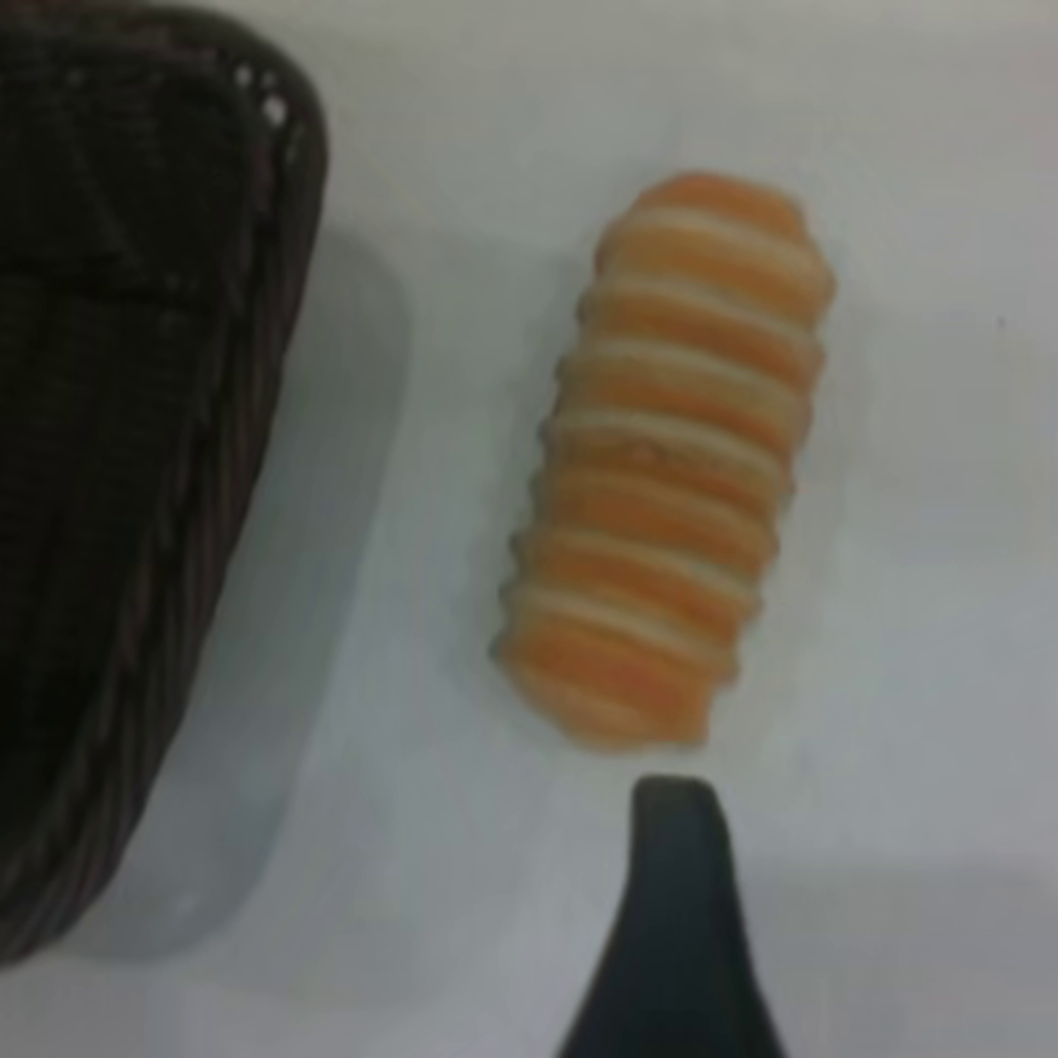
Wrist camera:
the basket at [212, 571] z-depth: 26.9 centimetres.
the long bread at [675, 455] length: 15.0 centimetres.
object width the long bread at [675, 455]: 6.1 centimetres.
